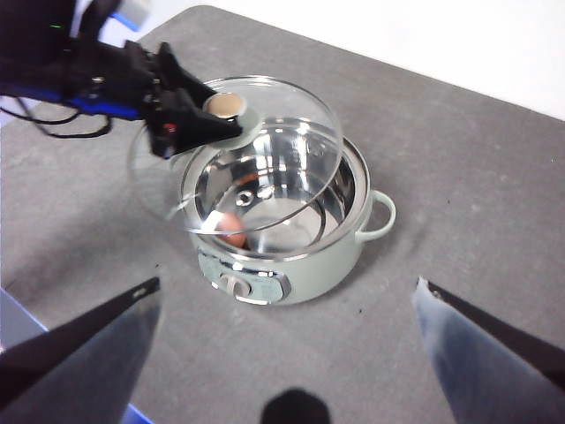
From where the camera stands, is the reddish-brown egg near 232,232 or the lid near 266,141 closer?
reddish-brown egg
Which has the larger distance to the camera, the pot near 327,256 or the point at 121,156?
point at 121,156
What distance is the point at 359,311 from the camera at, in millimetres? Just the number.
535
